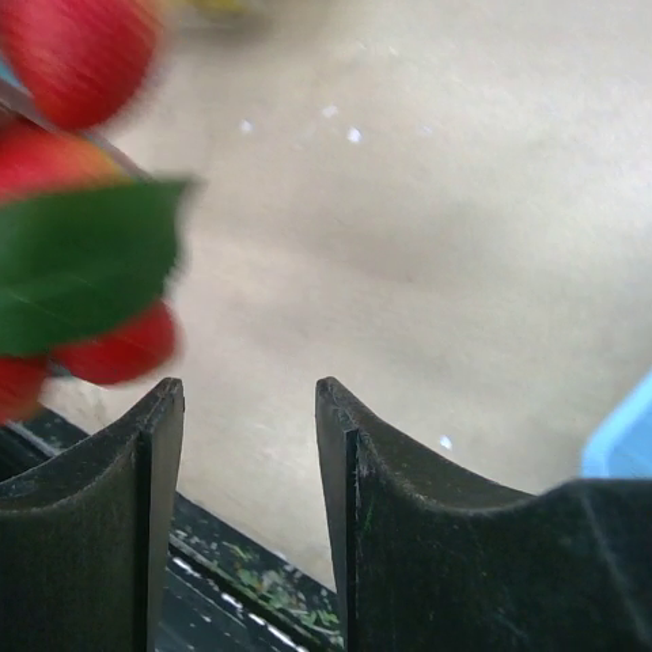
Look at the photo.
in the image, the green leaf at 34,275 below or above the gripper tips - above
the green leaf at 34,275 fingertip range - 7 centimeters
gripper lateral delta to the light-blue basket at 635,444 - 11 centimeters right
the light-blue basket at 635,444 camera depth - 15 centimeters
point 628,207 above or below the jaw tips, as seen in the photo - above
